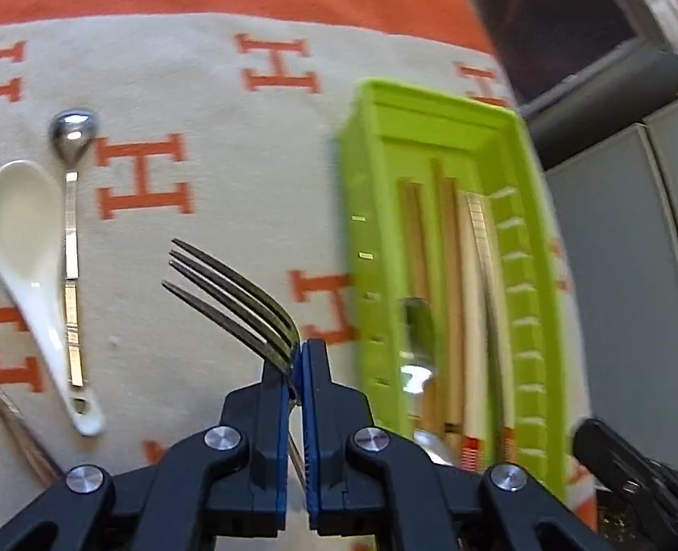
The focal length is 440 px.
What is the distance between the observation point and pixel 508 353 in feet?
0.87

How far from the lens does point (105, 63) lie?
19.7cm

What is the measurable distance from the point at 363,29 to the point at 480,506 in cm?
30.0

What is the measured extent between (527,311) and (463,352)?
5.0 cm

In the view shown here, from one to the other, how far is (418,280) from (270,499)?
0.633 ft

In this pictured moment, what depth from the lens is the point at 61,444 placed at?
0.16 m

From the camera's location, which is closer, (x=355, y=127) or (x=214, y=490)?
(x=214, y=490)

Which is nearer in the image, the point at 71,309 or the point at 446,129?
the point at 71,309

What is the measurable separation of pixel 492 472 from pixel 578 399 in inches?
11.28

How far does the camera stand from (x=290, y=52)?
249 millimetres

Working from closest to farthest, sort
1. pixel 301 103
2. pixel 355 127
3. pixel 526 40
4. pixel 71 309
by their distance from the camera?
1. pixel 71 309
2. pixel 355 127
3. pixel 301 103
4. pixel 526 40

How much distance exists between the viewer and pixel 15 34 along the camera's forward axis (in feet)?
0.57

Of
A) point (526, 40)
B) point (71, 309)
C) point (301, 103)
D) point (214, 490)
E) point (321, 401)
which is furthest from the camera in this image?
point (526, 40)

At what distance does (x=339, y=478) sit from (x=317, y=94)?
0.747 feet

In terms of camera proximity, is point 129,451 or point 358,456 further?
point 129,451

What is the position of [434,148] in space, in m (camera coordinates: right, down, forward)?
(0.064, -0.082, 0.278)

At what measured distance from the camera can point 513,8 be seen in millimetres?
618

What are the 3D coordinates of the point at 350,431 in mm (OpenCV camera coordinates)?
(3, 33, 89)

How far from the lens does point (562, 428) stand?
227mm

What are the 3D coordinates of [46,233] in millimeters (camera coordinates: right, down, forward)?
(-136, -18, 172)

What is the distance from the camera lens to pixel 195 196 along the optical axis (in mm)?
208

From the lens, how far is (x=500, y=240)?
0.28m
